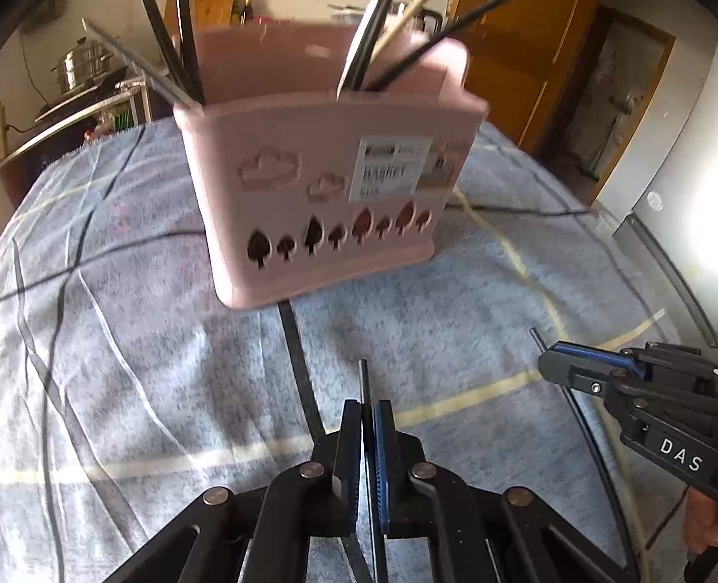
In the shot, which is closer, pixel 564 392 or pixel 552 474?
pixel 552 474

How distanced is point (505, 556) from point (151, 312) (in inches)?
7.59

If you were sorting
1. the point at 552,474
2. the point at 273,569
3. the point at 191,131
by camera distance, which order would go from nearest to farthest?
the point at 273,569 < the point at 191,131 < the point at 552,474

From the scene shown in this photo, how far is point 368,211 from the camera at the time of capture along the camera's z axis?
0.519ft

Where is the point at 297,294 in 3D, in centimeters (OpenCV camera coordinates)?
(-3.4, 0.1, 17.0)

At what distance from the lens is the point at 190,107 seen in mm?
86

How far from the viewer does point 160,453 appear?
10.4 cm

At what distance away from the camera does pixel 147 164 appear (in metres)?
0.256

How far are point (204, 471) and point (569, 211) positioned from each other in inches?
16.23

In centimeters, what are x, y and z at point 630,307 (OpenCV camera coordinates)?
(26.1, 0.6, 21.3)

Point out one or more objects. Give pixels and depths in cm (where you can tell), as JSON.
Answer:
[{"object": "steel pot", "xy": [80, 66]}, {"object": "pink utensil holder", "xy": [322, 218], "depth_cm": 14.8}, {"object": "blue plaid cloth", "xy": [120, 329], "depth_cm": 13.9}, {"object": "thin black chopstick", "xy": [364, 379], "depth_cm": 13.9}]

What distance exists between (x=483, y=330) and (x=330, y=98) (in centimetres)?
14.7

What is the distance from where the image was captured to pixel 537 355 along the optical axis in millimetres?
165

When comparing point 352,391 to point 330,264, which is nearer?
point 352,391

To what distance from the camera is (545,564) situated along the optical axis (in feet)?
0.115

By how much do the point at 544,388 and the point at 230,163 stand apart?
19.4 cm

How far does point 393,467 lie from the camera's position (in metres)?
0.076

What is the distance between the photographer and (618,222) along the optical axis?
1.853 meters
